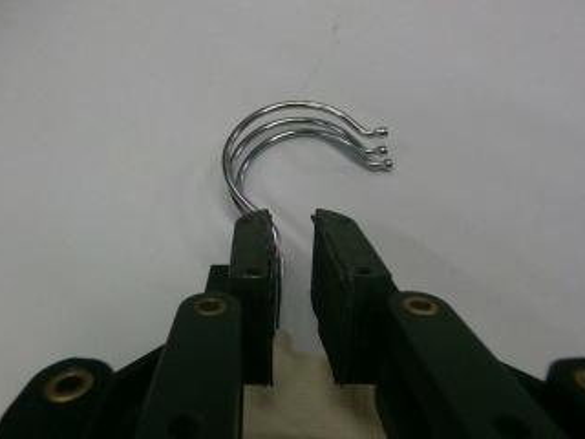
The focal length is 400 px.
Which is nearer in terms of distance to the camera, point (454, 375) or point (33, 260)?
point (454, 375)

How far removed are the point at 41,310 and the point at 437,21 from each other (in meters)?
0.19

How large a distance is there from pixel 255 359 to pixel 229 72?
4.78 inches

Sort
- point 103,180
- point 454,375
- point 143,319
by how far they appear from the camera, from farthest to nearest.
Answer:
point 103,180 > point 143,319 > point 454,375

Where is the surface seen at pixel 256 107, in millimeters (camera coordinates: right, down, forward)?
(-14, -43, 151)

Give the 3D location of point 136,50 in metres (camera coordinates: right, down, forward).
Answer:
(-0.068, -0.073, 0.166)

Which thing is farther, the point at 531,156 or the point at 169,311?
the point at 531,156

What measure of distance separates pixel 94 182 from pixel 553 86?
0.561ft

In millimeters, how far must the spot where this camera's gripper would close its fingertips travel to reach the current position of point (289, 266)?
11

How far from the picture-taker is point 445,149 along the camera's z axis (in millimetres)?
141

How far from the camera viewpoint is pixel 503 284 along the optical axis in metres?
0.12

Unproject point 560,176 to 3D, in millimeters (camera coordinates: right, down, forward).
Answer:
(87, -14, 136)

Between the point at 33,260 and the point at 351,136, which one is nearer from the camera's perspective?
the point at 33,260

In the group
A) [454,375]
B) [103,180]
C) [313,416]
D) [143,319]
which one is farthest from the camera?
[103,180]

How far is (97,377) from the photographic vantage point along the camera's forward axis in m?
0.05

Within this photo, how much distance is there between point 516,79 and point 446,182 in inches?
2.24

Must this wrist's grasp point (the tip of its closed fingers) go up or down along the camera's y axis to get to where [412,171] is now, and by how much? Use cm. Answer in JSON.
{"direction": "up", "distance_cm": 2.3}

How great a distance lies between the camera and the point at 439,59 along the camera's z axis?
16.2cm

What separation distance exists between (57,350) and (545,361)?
0.437ft

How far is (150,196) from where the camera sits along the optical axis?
5.21 inches

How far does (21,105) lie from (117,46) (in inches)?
1.87

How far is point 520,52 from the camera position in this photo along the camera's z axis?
0.16 metres

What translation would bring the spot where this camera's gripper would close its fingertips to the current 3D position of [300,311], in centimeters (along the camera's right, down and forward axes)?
(0.3, 2.0, 0.1)

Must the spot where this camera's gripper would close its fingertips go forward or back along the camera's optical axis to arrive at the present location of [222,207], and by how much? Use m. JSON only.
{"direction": "forward", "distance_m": 0.018}

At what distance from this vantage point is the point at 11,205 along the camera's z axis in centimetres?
13.0

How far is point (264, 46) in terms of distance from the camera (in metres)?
0.17

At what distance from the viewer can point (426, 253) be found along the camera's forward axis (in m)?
0.12
